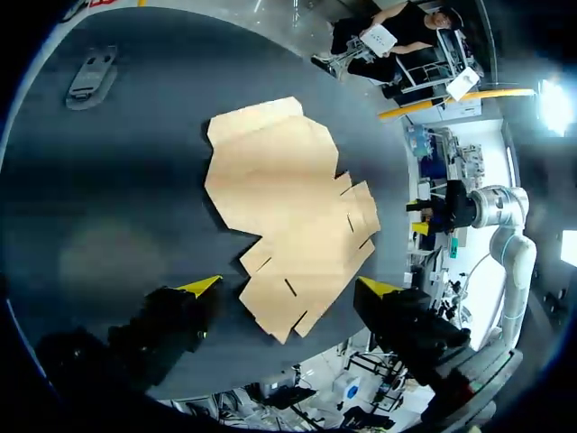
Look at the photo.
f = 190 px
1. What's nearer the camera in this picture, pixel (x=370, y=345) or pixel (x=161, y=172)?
Pixel (x=161, y=172)
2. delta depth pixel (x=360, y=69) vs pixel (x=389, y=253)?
712 mm
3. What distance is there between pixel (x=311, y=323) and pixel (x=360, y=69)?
1842 mm
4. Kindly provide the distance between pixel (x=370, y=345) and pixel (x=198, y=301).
2126 mm
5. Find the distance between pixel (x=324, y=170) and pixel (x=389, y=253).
387 mm
